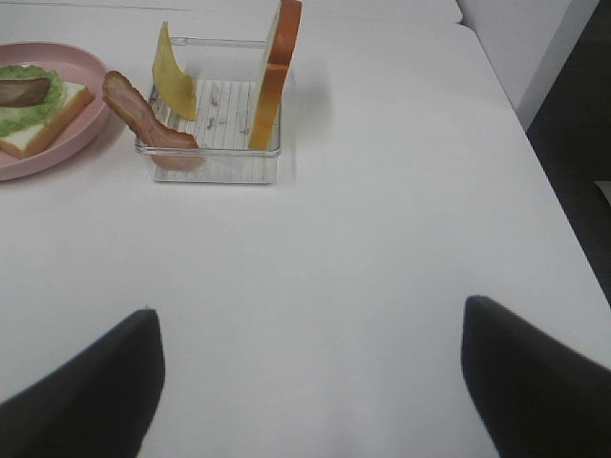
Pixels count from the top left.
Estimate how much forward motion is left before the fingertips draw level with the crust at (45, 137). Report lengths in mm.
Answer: 373 millimetres forward.
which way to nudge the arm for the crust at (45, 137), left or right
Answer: Confirmed: left.
